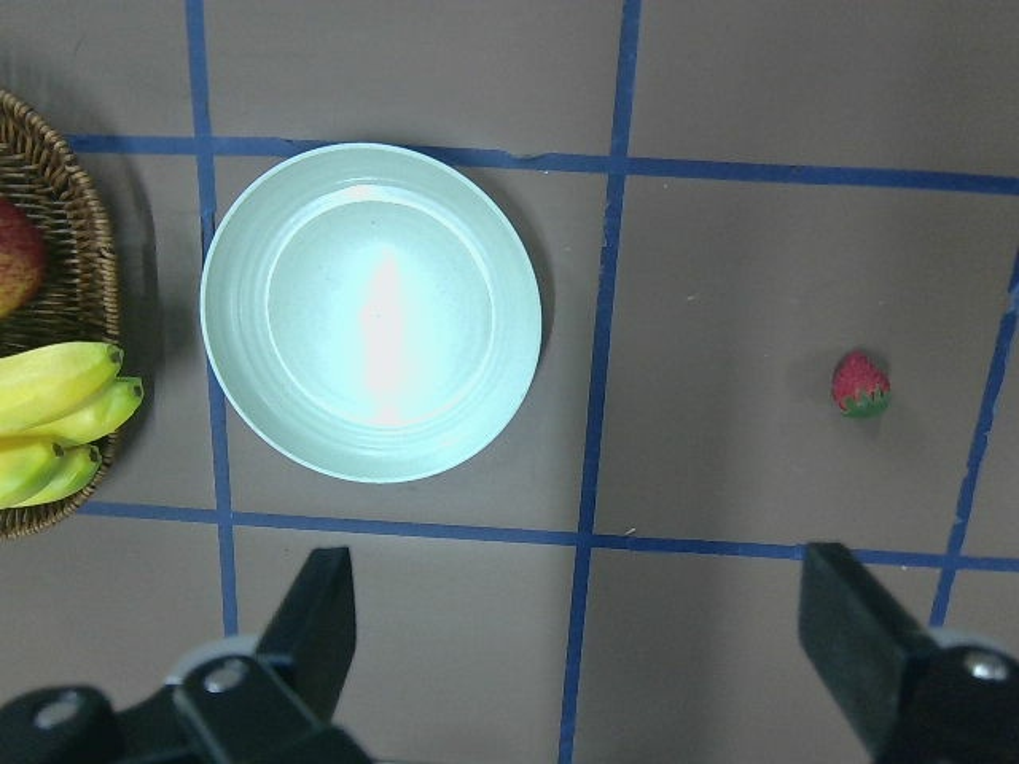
Camera distance of the plate located at column 370, row 298? A rough figure will do.

Roughly 0.45 meters

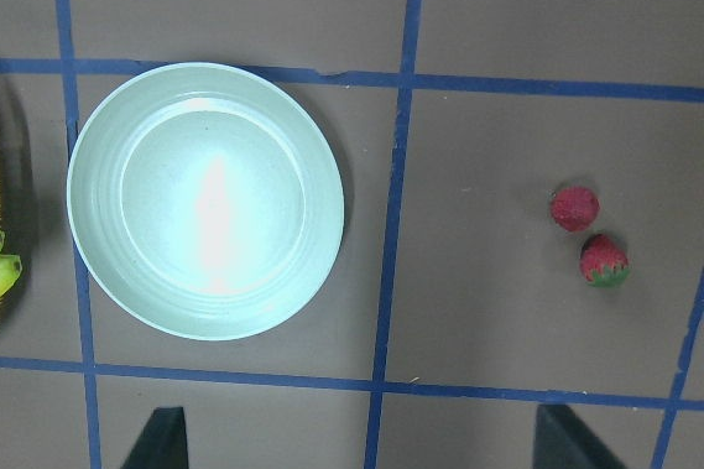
Camera distance of the plate located at column 204, row 197? A rough figure will do.

Roughly 0.43 meters

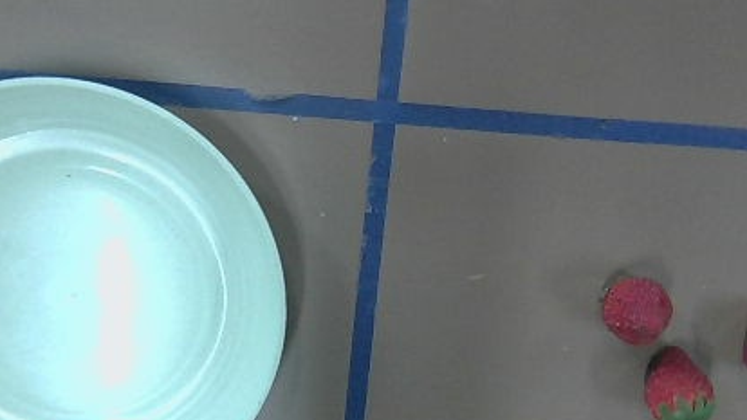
Camera distance of the red berry located at column 636, row 305? A rough figure will do.

Roughly 0.39 meters

